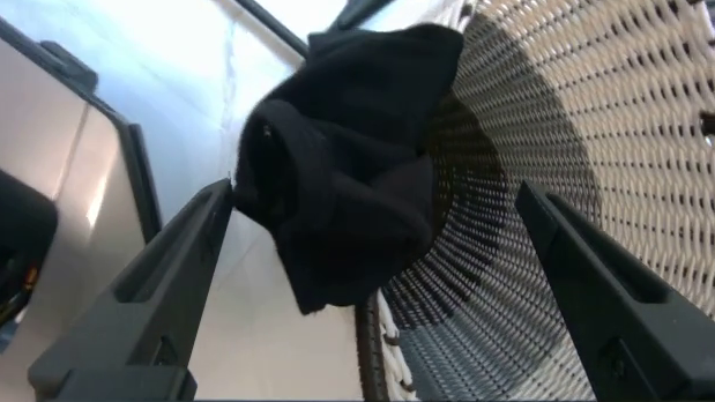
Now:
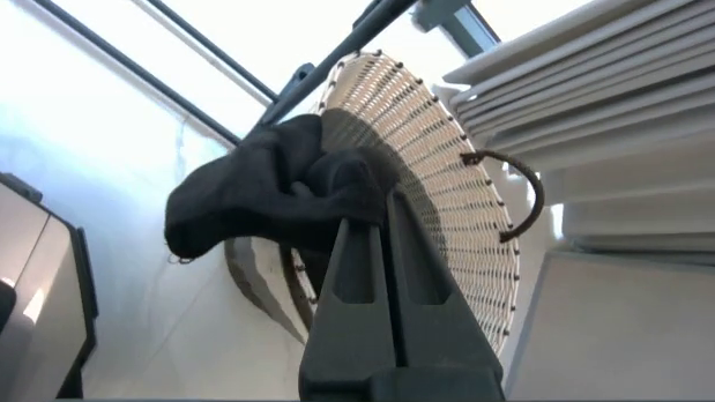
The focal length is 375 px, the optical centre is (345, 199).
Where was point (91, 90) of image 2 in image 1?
out of view
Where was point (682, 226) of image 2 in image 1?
out of view
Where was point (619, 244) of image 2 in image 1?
out of view
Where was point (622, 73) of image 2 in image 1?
out of view
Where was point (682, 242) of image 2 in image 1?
out of view
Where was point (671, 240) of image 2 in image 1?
out of view
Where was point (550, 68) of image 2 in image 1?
out of view
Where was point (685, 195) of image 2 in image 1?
out of view
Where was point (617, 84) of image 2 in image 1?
out of view
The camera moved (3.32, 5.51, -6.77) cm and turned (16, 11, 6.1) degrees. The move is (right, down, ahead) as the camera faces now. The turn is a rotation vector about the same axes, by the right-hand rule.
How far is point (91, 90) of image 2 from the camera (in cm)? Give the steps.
In image 1: out of view, so can't triangulate
Depth ~ 70.0 cm
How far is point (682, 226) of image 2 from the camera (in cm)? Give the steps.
In image 1: out of view, so can't triangulate
Depth ~ 113.2 cm
